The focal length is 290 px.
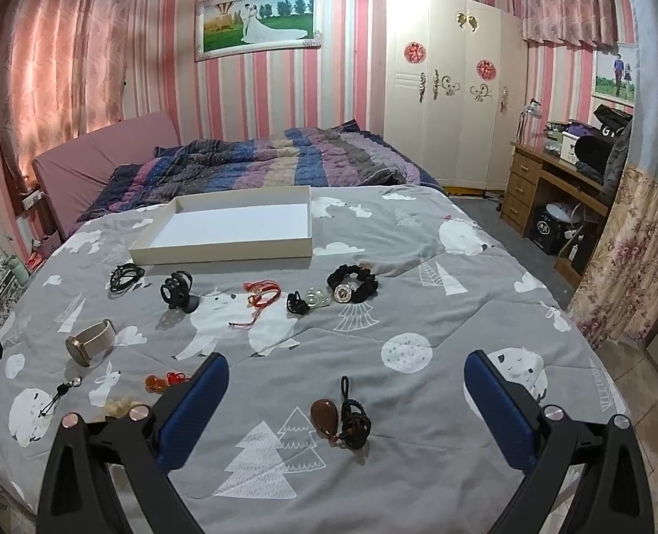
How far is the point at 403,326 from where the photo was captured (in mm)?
327

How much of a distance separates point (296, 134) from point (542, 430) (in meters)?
2.83

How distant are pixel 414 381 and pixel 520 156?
2.50 meters

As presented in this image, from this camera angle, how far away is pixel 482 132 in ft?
7.80

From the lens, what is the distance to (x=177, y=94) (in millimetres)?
2447

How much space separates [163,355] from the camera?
0.935 ft

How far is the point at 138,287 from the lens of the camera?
0.39 metres

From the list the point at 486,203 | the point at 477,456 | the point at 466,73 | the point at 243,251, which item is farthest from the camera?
the point at 486,203

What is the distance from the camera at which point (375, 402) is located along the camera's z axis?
0.807 feet

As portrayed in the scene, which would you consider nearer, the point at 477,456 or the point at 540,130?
the point at 477,456

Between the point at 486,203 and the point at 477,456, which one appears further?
the point at 486,203

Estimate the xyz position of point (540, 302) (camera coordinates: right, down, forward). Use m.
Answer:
(0.313, 0.052, 0.340)

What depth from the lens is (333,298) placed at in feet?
1.22

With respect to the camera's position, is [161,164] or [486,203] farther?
[486,203]

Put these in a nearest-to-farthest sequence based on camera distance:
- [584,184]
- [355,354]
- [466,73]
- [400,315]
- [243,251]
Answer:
[355,354], [400,315], [243,251], [584,184], [466,73]

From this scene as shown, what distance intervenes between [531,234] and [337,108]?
2.32m

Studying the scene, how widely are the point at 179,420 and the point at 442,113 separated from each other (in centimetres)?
290.4

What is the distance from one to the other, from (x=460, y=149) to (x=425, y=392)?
9.443 feet

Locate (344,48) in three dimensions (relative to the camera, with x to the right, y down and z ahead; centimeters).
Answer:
(12.7, -230.0, 236.8)

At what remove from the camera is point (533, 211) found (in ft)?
6.22

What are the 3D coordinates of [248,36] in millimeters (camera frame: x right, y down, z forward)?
(-876, -2393, 2175)

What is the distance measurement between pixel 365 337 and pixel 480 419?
0.514ft

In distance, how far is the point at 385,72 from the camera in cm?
208.1
